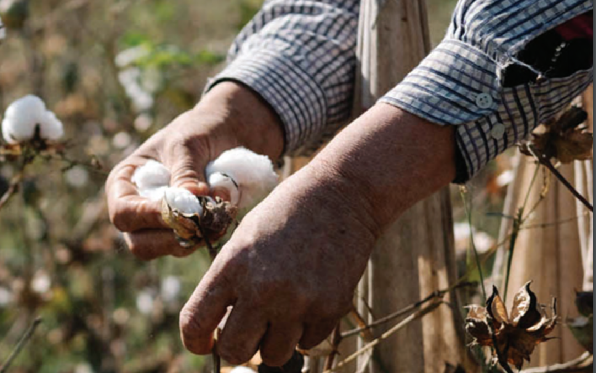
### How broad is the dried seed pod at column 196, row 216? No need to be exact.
4 centimetres or so.

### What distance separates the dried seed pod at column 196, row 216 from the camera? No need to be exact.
Roughly 98 centimetres from the viewpoint.

